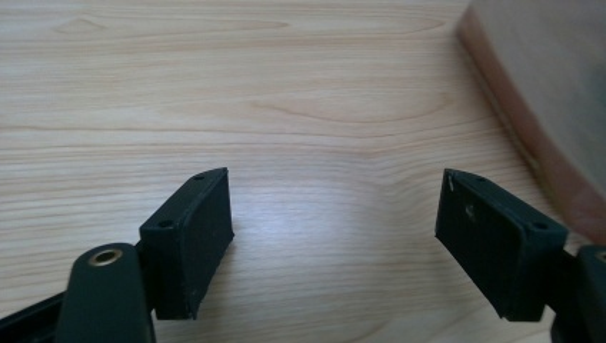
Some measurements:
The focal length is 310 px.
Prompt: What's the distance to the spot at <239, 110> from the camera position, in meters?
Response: Approximately 0.136 meters.

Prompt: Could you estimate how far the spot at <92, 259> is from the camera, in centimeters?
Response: Approximately 6.1 centimeters.

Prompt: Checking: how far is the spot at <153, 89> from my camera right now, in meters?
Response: Approximately 0.135 meters.

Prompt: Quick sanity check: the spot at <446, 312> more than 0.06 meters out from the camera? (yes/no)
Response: Yes.

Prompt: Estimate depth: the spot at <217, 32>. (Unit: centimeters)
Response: Approximately 16.0 centimeters.

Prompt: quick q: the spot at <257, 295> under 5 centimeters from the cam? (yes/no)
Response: No.

